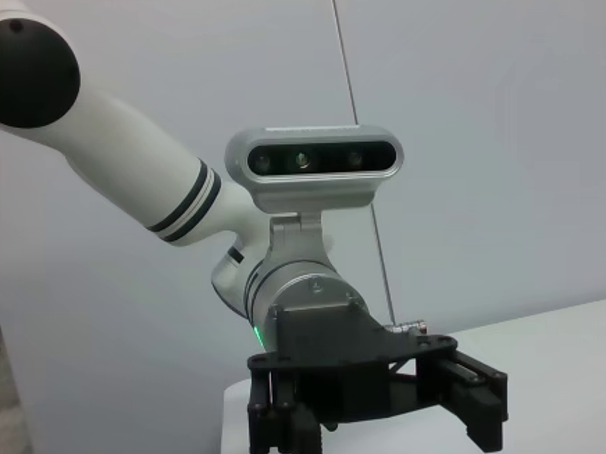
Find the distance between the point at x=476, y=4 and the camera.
85.9 cm

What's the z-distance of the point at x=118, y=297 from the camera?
89.0 cm

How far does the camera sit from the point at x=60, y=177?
87.1 cm

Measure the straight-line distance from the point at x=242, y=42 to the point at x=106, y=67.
13.6 cm

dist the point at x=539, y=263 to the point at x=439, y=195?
13.5 cm

